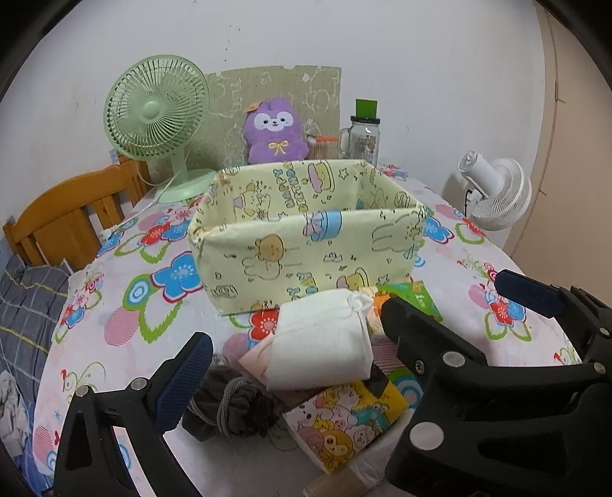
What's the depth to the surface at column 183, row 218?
37.4 centimetres.
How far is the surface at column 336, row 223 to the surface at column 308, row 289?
6.9 centimetres.
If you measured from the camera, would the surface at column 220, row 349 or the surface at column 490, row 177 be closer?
The surface at column 220, row 349.
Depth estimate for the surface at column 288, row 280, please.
19.5 centimetres.
